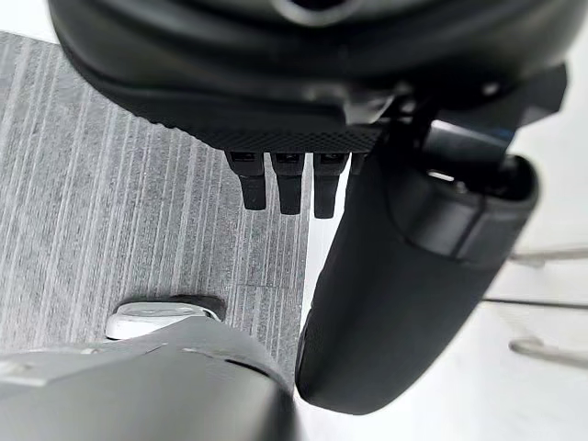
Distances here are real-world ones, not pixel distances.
### Give an estimate of the distance between point (248, 216) and point (121, 140).
29.2 cm

### Depth of point (319, 269) from the viewer?
58.4 cm

### quick q: point (248, 216) under 40 cm from the cam?
Nope

### What is the direct line distance between point (497, 115) and point (546, 327)?
22.3 cm

